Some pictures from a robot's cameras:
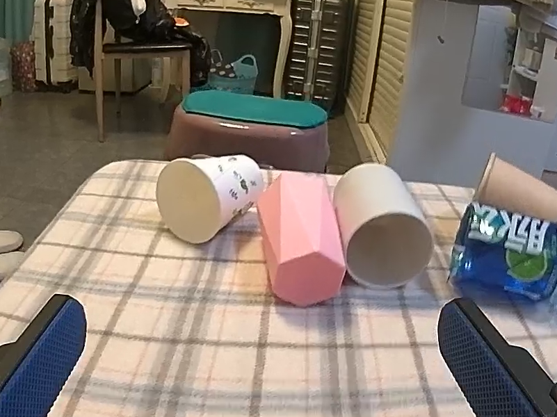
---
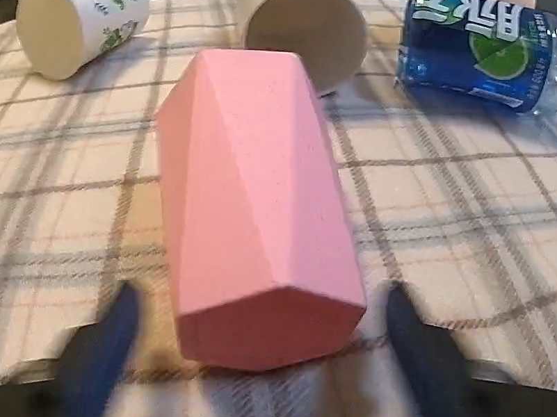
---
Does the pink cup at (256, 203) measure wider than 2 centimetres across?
yep
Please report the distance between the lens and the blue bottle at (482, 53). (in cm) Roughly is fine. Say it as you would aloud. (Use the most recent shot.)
twenty-one centimetres
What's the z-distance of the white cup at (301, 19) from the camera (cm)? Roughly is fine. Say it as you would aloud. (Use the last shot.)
twenty-two centimetres
